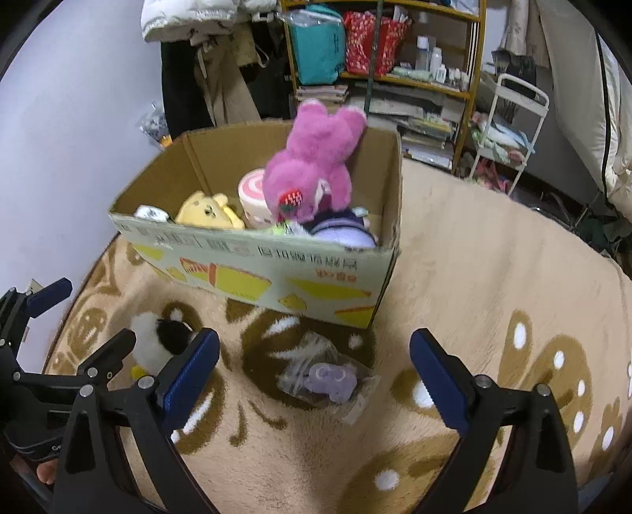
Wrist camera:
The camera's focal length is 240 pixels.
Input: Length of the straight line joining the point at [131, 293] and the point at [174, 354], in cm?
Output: Roughly 14.1 cm
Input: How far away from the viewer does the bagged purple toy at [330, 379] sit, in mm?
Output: Roughly 176 mm
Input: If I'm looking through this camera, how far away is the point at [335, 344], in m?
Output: Roughly 0.203 m
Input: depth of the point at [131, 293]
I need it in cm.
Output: Roughly 25.5 cm
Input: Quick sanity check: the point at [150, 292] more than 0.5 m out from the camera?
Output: Nope
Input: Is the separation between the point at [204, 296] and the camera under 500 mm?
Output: Yep
